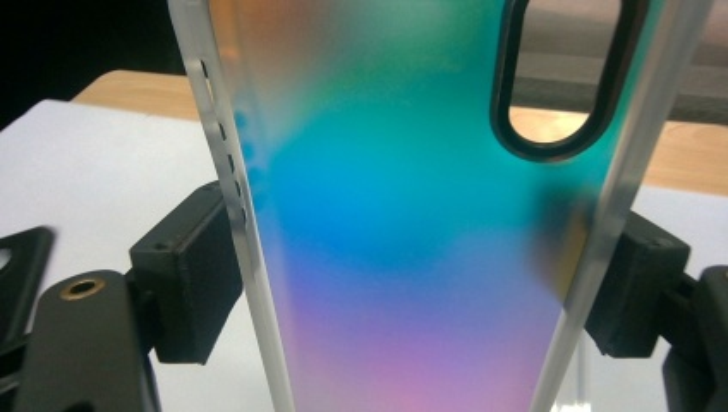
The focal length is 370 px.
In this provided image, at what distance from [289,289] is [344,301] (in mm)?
13

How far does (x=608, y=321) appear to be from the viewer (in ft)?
0.262

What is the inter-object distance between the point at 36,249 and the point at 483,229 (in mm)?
411

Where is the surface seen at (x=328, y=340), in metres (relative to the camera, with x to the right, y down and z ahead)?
(-0.008, 0.033, 0.091)

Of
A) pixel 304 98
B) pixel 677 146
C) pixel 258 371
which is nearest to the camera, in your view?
pixel 304 98

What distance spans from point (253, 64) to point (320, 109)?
0.013m

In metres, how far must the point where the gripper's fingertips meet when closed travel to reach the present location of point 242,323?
0.198

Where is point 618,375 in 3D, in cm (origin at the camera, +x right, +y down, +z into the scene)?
(14.3, 9.5, 20.7)

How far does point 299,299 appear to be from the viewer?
0.085 m

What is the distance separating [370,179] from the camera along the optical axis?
6.9 centimetres

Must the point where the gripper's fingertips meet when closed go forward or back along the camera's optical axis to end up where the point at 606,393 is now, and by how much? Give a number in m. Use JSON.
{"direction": "forward", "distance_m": 0.090}

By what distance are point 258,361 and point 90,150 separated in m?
0.348

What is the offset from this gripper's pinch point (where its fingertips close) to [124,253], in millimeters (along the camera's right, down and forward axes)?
(-219, 35, 214)

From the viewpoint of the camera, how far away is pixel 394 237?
0.246ft

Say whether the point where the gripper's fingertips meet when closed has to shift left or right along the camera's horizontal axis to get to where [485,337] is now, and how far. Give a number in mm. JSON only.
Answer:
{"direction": "right", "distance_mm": 20}

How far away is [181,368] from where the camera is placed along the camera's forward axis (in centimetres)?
25.6

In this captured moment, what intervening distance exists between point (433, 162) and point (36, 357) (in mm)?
68

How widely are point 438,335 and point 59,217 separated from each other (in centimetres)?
42.7

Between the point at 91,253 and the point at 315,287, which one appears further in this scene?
the point at 91,253

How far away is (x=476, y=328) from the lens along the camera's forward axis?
0.086 metres

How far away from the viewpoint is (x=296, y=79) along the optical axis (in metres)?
0.061

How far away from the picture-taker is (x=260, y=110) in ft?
0.211

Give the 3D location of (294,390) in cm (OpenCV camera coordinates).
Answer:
(-1.9, 5.0, 10.1)

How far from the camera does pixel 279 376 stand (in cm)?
9.8

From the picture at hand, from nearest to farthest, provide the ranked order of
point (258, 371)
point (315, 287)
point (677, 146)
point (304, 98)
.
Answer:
point (304, 98) → point (315, 287) → point (258, 371) → point (677, 146)

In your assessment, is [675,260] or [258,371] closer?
[675,260]

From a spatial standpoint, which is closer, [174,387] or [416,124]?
[416,124]
